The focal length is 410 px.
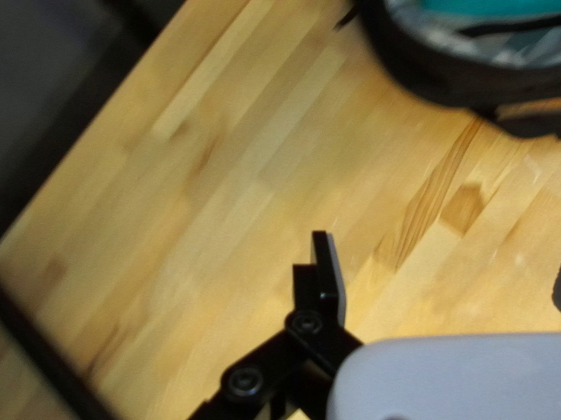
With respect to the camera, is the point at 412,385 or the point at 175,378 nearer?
the point at 412,385

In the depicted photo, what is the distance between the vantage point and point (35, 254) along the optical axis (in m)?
0.469

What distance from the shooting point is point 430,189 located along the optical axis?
0.387 meters

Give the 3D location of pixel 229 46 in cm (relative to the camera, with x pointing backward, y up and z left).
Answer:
(-47.3, 18.8, 5.9)

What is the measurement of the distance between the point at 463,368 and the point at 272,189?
1.163 ft

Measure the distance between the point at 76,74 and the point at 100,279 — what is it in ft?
1.077

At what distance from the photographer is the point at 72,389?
0.404 meters

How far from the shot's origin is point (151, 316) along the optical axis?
0.421m

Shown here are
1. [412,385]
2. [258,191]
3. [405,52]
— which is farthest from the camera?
[258,191]

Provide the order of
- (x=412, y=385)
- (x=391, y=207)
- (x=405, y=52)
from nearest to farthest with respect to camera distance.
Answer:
(x=412, y=385) < (x=405, y=52) < (x=391, y=207)

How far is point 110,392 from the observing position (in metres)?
0.412

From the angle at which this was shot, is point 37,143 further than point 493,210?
Yes

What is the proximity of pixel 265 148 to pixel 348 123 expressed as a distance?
0.089m

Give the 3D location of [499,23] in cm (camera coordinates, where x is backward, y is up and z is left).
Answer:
(-35.5, 16.0, -18.8)

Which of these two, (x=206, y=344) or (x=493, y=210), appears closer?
(x=493, y=210)

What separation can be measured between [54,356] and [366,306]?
32.7 centimetres

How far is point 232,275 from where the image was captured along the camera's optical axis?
0.411 m

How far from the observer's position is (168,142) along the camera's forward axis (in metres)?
0.463

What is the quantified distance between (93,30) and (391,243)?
505 millimetres

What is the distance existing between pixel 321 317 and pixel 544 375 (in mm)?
50

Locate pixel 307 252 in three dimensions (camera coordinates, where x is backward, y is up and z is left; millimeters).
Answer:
(-399, -42, -27)

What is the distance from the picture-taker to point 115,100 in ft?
1.613

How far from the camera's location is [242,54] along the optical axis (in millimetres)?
467
